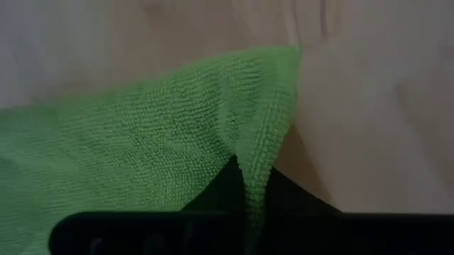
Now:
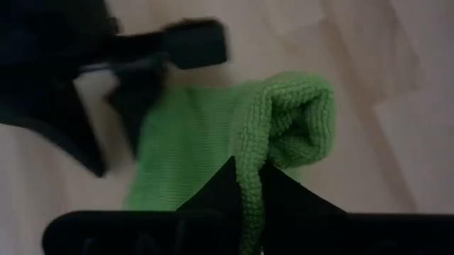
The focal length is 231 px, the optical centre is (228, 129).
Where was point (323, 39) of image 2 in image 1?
out of view
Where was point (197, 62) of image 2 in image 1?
moved
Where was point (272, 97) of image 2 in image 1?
moved
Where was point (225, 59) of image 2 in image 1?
moved
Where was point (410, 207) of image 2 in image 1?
hidden
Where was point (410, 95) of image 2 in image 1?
[321, 48]
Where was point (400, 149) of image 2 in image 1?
[310, 133]
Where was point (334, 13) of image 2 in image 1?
out of view
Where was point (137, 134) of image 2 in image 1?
moved
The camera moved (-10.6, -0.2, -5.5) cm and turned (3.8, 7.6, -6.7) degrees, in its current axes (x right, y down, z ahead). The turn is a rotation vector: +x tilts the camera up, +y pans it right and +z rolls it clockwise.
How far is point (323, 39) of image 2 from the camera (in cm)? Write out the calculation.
Same point in image 1: out of view, so can't triangulate
Estimated depth ≈ 18.3 cm
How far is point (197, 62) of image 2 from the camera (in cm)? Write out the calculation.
Same point in image 1: it moved, so can't triangulate
Estimated depth ≈ 11.9 cm
